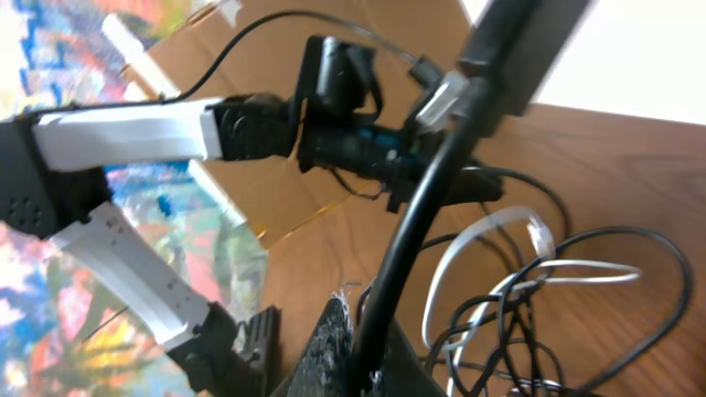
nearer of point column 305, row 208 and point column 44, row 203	point column 44, row 203
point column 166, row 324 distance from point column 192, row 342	0.04 m
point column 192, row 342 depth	0.45 m
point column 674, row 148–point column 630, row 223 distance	0.16 m
